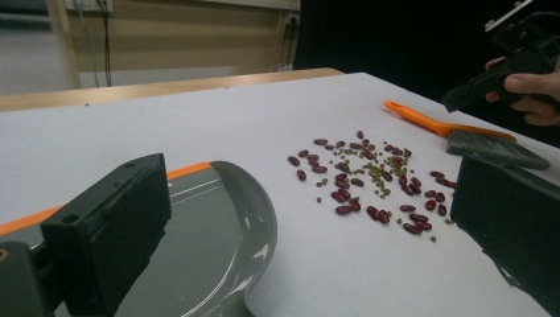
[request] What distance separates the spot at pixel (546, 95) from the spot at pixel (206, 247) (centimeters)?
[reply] 45.6 centimeters
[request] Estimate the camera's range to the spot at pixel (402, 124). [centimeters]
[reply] 46.2 centimeters
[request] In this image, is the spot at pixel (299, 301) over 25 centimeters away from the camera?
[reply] no
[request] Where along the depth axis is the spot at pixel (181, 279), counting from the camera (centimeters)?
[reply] 17.4 centimeters
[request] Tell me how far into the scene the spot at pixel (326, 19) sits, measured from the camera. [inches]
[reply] 52.7 inches
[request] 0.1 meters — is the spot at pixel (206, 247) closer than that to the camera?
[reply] no
